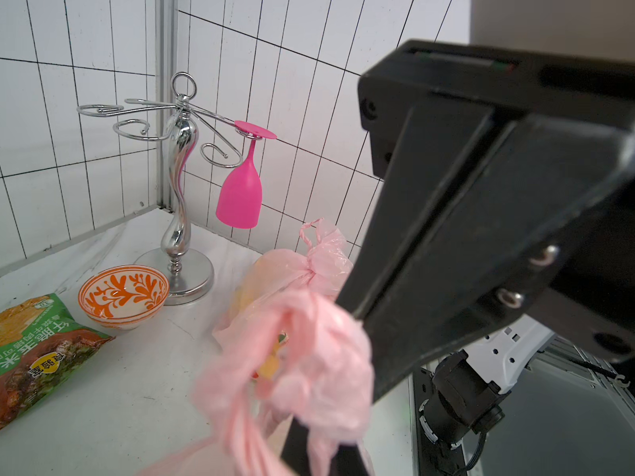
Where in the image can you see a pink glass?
[241,193]

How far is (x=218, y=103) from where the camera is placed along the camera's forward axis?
2.046ft

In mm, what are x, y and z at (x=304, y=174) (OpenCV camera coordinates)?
(-30, -143, 640)

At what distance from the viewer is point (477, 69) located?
0.235ft

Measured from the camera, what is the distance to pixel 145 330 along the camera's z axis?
0.421 meters

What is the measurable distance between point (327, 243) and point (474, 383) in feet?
0.850

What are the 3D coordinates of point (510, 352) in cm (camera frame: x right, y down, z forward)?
(23.0, 12.8, 32.4)

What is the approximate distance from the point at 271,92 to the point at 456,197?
61.6 cm

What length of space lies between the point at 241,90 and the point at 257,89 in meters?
0.039

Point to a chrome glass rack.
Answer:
[177,165]

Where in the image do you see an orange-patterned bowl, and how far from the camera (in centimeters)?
(124,290), 43.2 centimeters

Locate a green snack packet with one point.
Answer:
(12, 354)

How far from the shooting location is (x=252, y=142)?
474 millimetres

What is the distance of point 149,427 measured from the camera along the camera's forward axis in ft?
1.063

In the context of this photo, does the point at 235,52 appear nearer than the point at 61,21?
No

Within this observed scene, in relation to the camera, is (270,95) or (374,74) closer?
(374,74)

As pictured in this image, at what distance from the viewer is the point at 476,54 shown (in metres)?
0.075

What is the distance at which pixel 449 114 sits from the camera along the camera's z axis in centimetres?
6.7

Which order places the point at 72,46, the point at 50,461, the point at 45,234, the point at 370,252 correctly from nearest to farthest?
the point at 370,252, the point at 50,461, the point at 72,46, the point at 45,234

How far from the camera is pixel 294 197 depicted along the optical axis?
0.670 m

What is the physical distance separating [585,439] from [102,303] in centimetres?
89.4
